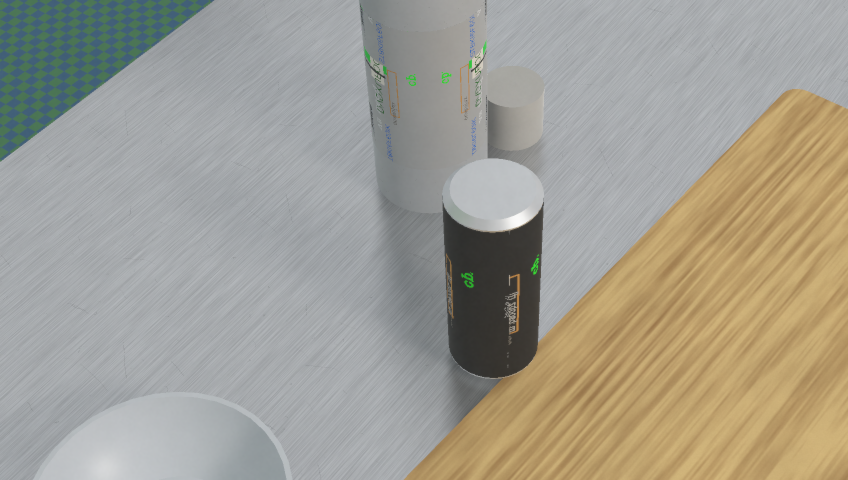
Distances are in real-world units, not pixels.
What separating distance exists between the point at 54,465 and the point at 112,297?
0.493 ft

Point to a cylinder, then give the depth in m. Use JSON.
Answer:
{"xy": [514, 107], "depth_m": 0.830}

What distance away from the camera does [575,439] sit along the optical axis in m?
0.697

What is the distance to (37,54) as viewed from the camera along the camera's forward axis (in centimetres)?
229.6

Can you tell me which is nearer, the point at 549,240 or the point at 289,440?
the point at 289,440

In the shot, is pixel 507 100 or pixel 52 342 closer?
pixel 52 342

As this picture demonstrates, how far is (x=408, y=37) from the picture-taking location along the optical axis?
715 mm

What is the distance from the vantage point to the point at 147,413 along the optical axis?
0.683 meters

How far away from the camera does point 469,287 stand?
2.191 ft

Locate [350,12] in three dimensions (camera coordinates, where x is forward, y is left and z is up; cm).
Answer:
(97.3, 5.7, 17.8)

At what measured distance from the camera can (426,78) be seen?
737 mm

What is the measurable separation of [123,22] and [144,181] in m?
1.588

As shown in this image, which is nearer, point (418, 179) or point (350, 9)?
point (418, 179)

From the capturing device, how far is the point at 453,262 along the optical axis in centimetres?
66.4

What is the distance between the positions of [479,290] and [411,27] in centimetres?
15.9

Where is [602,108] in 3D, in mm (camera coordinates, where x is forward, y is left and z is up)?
(884, -127, 94)

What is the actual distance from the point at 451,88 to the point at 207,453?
25.6 centimetres

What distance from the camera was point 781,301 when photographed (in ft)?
2.486
